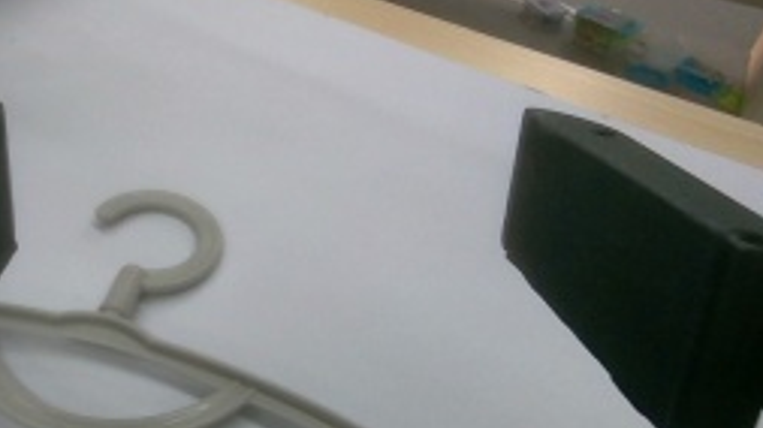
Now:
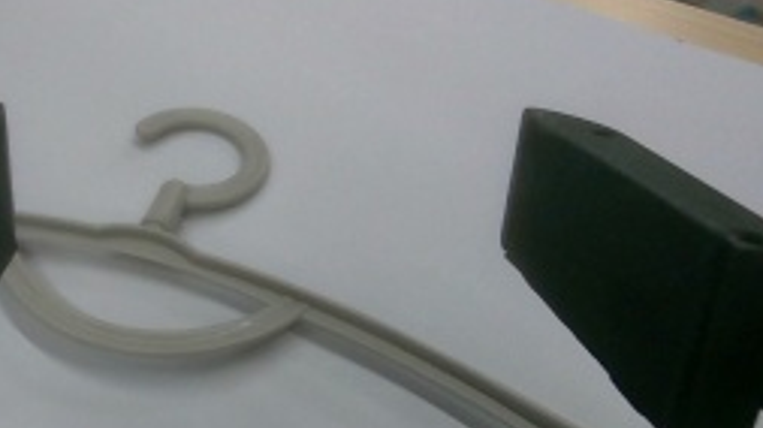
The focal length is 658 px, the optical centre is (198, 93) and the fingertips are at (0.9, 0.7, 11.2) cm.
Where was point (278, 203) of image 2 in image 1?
[232, 285]
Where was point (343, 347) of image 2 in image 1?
out of view
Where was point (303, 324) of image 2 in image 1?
[251, 408]
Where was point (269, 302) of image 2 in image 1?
[220, 387]
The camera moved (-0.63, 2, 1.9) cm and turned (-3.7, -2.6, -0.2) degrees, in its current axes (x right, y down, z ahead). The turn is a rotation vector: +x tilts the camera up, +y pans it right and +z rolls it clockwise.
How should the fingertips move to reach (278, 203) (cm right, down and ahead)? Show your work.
Same point in image 1: (232, 285)
Lens distortion: small
With the camera's turn undone = (232, 285) rotated by (3.7, 2.6, 0.2) degrees = (261, 240)
Parallax in y = 240 - 203 = 37 px
Pixels from centre = 240 - 93 = 147 px
Depth = (focal length * move down - pixels from centre * move ahead) / parallax = (658 * 2 - 147 * 1.9) / 37 = (1316 - 279.3) / 37 = 1036.7 / 37 = 28.0 cm
Right of the camera = (x - centre x) * depth / focal length = (278 - 198) * 28.0 / 658 = 3.4 cm
Down from the camera = (y - centre y) * depth / focal length = (203 - 93) * 28.0 / 658 = 4.7 cm
From the fingertips = (right, down, depth) - fingertips = (3.4, 4.7, 28.0) - (0.9, 0.7, 11.2) = (2.5, 4.0, 16.8) cm
Between the fingers? no
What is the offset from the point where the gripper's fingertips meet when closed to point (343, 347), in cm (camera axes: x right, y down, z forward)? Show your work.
Same point in image 1: out of view, so can't triangulate
Depth by eye ≈ 21.6 cm
Right of the camera = (x - centre x) * depth / focal length = (343 - 198) * 21.6 / 658 = 4.8 cm
Down from the camera = (y - centre y) * depth / focal length = (347 - 93) * 21.6 / 658 = 8.3 cm
From the fingertips = (right, down, depth) - fingertips = (4.8, 8.3, 21.6) - (0.9, 0.7, 11.2) = (3.9, 7.6, 10.4) cm
Between the fingers? no
